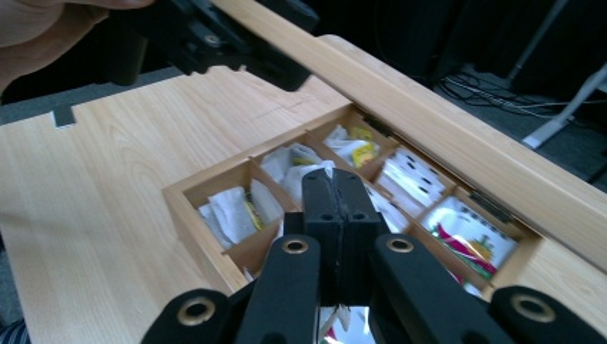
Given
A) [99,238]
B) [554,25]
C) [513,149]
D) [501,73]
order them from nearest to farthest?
[99,238] → [513,149] → [554,25] → [501,73]

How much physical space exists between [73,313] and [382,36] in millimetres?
1643

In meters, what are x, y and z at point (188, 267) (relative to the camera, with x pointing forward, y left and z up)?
(0.287, 0.106, -0.087)

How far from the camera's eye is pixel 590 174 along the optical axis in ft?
4.760

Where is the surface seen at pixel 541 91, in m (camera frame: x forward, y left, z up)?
(1.845, -1.435, 0.492)

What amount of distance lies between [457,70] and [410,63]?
0.517m

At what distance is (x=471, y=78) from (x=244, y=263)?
84.70 inches

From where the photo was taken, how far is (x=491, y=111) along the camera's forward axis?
1732 mm

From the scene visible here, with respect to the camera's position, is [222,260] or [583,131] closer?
[222,260]

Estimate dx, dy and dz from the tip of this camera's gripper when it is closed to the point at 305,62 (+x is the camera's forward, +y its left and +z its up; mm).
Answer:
(19, 8, 55)

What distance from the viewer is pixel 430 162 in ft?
1.023

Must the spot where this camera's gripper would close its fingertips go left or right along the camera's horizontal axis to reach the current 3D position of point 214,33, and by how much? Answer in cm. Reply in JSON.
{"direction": "left", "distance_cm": 5.4}

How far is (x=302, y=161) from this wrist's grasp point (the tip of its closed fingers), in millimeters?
195

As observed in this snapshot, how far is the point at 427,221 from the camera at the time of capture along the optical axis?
27.0 cm

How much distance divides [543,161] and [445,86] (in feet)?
5.148

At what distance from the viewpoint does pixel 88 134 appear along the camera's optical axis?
0.385 m

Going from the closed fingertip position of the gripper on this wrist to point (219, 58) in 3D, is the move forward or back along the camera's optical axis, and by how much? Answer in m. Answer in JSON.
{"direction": "forward", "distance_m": 0.050}

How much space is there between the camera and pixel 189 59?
162 mm

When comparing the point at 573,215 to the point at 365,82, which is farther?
the point at 365,82

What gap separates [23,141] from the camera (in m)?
0.366

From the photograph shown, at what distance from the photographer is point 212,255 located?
220 mm

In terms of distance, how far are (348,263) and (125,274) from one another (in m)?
0.267

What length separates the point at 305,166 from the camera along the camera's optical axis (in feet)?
0.962

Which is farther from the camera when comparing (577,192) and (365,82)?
(577,192)

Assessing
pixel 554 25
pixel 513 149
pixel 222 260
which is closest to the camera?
pixel 222 260

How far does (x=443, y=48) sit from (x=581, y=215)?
175.7cm

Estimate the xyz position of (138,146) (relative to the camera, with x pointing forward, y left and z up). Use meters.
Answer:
(0.380, 0.202, 0.032)
